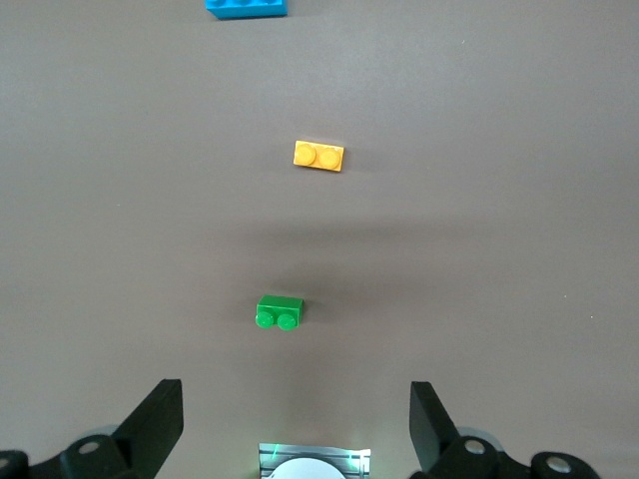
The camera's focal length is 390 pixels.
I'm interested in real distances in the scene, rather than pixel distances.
From the point at (136, 307) to the point at (15, 404) it is 31.8 centimeters.
The camera depth at the point at (58, 64) is 52.8 centimeters.
The nearer to the camera, of the point at (106, 400) and the point at (475, 75), is the point at (475, 75).
The z-distance from the camera to the point at (136, 307) is 61.8 centimeters.
The distance from the point at (58, 64) to the point at (598, 242) is 79.0 centimeters.
Measured in 3D, the distance from the point at (106, 400) to the point at (278, 408) is 30.4 centimeters.
In this image, the depth of the point at (278, 408) is roughly 64.9 centimeters.
